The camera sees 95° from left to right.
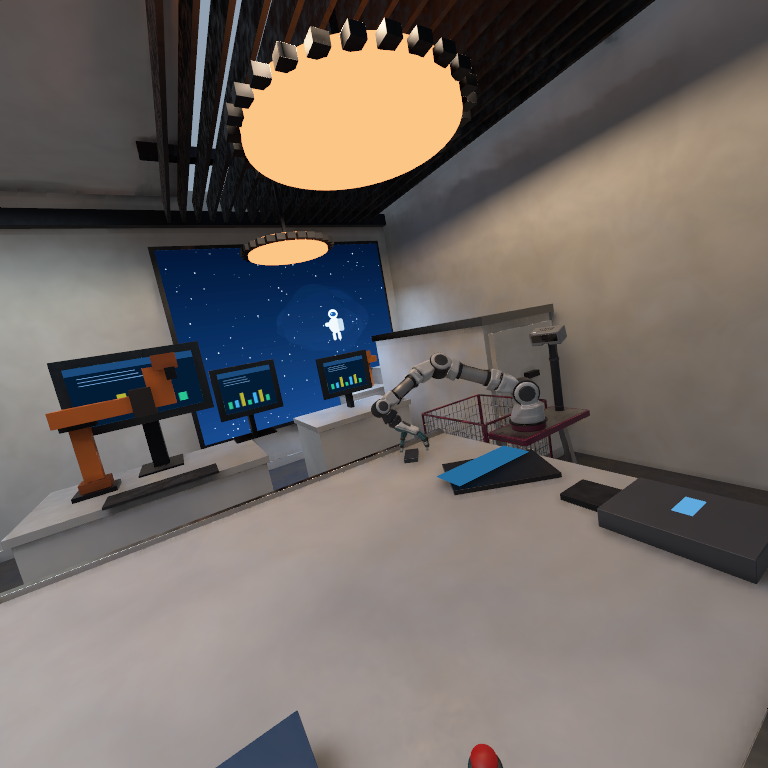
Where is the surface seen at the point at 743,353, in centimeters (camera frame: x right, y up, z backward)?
(226.7, 19.2, -221.0)

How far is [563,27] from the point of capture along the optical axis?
2.062m

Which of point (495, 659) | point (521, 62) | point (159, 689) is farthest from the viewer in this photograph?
point (521, 62)

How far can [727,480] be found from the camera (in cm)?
242.0

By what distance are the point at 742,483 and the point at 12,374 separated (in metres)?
5.945

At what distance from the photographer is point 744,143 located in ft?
6.594

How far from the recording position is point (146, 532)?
2.082 m

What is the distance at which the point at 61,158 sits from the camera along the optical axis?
285.9cm

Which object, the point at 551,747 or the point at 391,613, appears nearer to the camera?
the point at 551,747

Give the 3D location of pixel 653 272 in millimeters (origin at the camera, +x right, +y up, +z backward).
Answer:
(1931, 799, -2510)

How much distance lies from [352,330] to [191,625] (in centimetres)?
421.7

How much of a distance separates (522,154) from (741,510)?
3.344 meters

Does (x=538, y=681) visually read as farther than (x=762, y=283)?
No

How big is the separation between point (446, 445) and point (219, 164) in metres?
2.990

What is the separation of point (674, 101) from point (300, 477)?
4353 mm

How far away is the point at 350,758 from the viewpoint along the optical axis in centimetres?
48.9

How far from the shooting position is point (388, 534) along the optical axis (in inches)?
39.87

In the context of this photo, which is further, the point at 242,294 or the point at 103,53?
the point at 242,294

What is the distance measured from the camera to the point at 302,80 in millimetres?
1320

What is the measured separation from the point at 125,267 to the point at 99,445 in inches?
72.66

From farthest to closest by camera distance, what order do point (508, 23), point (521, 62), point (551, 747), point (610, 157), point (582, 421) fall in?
point (582, 421), point (610, 157), point (521, 62), point (508, 23), point (551, 747)

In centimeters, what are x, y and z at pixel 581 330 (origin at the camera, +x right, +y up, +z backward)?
(171.2, 46.4, -303.8)

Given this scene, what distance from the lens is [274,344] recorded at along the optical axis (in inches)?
168.65
